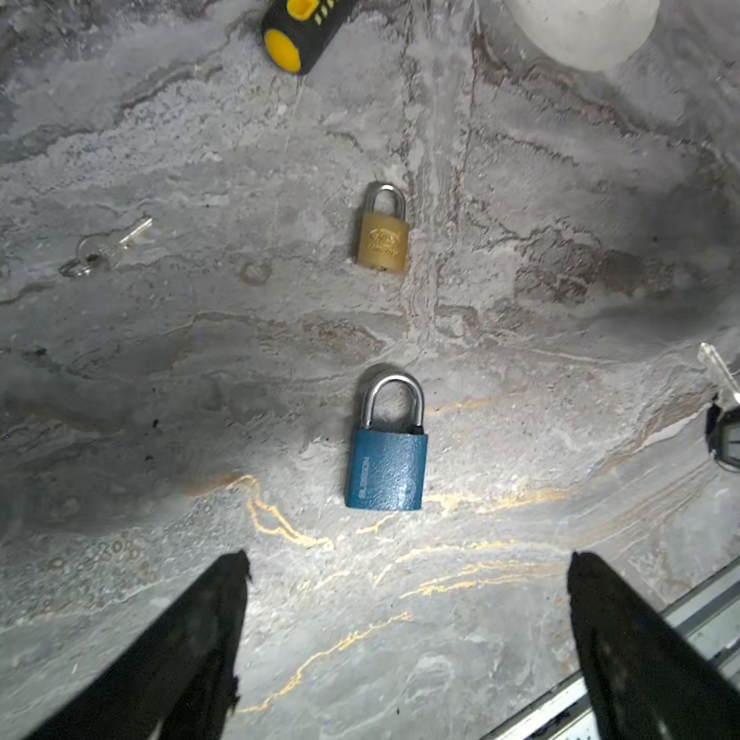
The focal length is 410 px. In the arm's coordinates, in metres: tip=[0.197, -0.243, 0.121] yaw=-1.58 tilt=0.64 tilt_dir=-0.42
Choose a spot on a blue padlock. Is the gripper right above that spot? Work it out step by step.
Blue padlock: pixel (385, 467)
Where the gripper would land: (339, 486)
Error right in the image: about 0.020 m
Error up in the image: about 0.010 m
Image right, in the arm's axes = (cos(yaw), sin(yaw)) = (cos(-1.58), sin(-1.58)) = (-0.009, -1.000)
Image up, in the arm's axes = (-sin(yaw), cos(yaw)) = (1.000, -0.009)
Move = error right * image right + error up * image up = 0.020 * (-0.009, -1.000) + 0.010 * (1.000, -0.009) = (0.010, -0.020) m
Goal = tip + move = (0.197, -0.243) + (0.010, -0.020) = (0.207, -0.263) m
Length of the move = sqrt(0.010^2 + (-0.020)^2) = 0.022 m
Lined up (within 0.02 m)? 0.022 >= 0.02, so no
